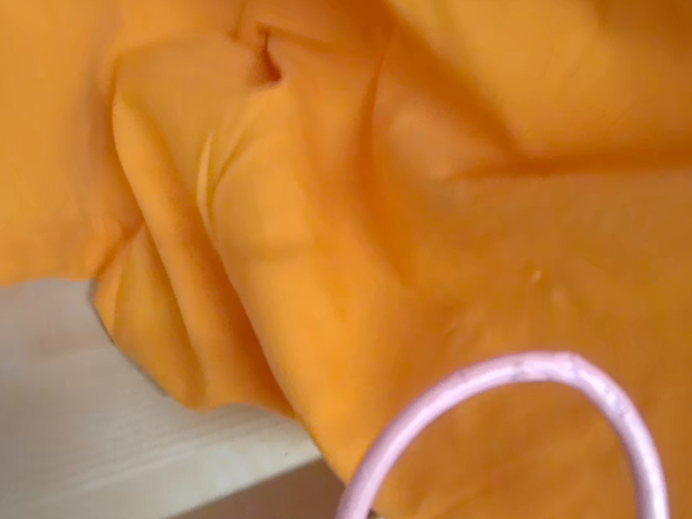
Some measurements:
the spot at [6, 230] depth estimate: 19.2 cm.
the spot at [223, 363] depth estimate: 19.4 cm.
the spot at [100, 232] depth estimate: 21.3 cm.
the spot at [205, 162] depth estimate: 17.1 cm.
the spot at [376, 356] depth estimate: 15.4 cm.
